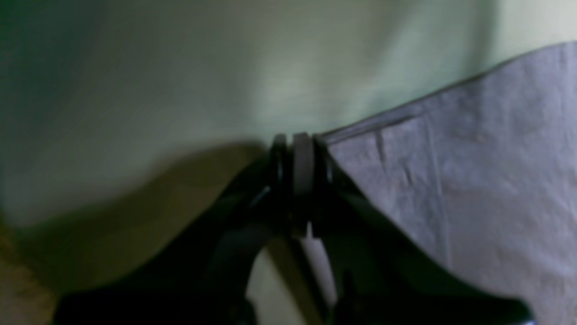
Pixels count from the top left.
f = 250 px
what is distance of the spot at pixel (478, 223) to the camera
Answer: About 18.7 cm.
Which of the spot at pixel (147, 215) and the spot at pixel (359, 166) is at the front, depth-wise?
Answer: The spot at pixel (147, 215).
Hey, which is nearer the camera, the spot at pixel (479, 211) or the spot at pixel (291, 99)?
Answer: The spot at pixel (291, 99).
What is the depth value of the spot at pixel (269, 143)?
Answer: About 12.6 cm.
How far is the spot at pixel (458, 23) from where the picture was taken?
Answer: About 16.9 cm.
